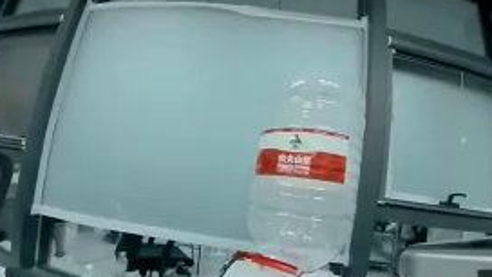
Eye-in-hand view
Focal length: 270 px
Q1. Please work out how wide the bottle located at <301, 214> is. Give it in inches.
A1. 8 in

Q2. Estimate the physical length of the bottle located at <301, 214> from the picture. Give it in inches.
A2. 15 in

Q3. What is the depth value of the bottle located at <301, 214>, in inches?
A3. 20 in

